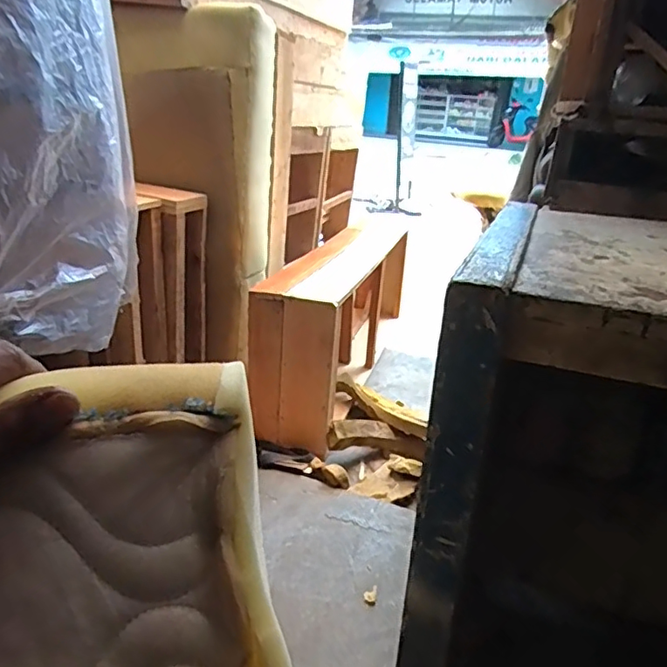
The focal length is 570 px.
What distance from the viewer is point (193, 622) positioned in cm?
26.8

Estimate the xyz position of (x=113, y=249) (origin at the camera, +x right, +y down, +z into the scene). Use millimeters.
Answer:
(-397, -152, 1025)

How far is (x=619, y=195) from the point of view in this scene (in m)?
0.983

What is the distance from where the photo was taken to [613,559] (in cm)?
99.5

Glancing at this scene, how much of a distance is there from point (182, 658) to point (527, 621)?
948mm

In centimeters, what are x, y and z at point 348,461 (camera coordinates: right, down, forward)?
(4.4, 36.6, 162.4)

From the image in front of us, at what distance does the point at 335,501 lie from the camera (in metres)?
1.273

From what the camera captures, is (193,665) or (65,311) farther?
(65,311)

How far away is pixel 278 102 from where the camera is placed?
1.645m

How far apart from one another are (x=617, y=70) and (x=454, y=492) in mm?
876

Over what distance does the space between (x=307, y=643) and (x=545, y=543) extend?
46.1 cm

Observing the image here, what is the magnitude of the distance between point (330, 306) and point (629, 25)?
0.837 m

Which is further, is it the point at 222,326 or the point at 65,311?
the point at 222,326

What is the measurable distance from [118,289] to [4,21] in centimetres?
46.6

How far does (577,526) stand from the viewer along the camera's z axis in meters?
1.020

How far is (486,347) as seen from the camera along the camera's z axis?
482 mm

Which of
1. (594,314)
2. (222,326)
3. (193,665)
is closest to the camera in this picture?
(193,665)

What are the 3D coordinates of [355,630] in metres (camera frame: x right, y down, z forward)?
(0.038, 0.513, 0.980)

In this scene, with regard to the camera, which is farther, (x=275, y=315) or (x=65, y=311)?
(x=275, y=315)

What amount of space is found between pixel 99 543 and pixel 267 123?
151.8cm

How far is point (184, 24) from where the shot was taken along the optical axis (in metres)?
1.418

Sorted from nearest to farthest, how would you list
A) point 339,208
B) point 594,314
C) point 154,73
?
point 594,314 < point 154,73 < point 339,208

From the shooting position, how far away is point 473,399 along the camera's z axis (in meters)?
0.502
